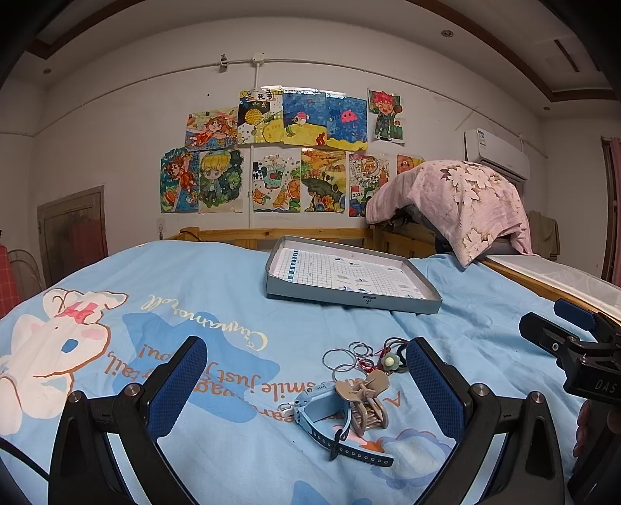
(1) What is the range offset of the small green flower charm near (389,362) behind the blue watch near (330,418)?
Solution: 6.0 cm.
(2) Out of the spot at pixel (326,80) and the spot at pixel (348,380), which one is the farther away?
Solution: The spot at pixel (326,80).
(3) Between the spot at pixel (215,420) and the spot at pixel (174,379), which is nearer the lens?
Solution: The spot at pixel (174,379).
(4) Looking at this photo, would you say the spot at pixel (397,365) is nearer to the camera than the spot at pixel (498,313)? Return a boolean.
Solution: True
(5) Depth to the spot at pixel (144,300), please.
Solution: 28.5 cm.
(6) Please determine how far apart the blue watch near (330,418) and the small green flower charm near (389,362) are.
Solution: 10.6 cm.
